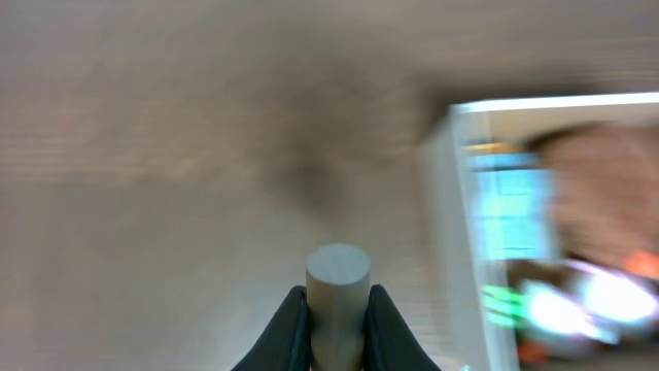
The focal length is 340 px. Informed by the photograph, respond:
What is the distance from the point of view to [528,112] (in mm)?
240

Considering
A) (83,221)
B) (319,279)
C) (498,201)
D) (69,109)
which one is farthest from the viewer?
(69,109)

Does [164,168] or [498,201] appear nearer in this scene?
[498,201]

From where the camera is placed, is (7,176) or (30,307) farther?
(7,176)

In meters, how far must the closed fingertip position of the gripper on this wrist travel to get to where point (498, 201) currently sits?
0.192

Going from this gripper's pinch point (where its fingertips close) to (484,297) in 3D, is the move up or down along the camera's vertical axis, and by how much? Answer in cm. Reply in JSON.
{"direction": "down", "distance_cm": 3.6}

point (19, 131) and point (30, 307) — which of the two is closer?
point (30, 307)

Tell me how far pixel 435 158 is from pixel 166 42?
0.291 m

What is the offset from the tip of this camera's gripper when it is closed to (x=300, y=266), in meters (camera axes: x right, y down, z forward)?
(-0.028, 0.038, 0.204)

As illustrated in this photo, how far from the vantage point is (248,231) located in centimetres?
30.4

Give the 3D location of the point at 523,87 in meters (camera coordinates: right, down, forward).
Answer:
(0.196, -0.102, 0.340)

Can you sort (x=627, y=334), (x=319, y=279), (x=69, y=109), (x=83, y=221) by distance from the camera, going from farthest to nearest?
(x=69, y=109), (x=83, y=221), (x=627, y=334), (x=319, y=279)

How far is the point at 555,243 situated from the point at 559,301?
1.78 inches

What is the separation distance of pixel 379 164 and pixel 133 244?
0.236m

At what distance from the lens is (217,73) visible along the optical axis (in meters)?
0.333

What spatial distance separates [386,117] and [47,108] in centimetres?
33.0

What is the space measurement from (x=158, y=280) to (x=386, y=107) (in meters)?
0.265

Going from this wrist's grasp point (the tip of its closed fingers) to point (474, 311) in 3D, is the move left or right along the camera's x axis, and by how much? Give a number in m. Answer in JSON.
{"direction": "right", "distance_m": 0.098}

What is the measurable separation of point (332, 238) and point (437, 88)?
184 mm

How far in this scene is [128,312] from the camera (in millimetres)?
287

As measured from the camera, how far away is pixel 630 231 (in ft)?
0.802

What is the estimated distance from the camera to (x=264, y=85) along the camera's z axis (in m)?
0.332

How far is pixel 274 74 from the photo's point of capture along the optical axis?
33.4 centimetres

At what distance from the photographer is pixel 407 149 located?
32.3 cm

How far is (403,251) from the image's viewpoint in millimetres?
304

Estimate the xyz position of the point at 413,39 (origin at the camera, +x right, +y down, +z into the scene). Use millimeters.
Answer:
(84, -153, 347)

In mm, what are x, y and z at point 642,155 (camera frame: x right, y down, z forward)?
(219, -22, 234)
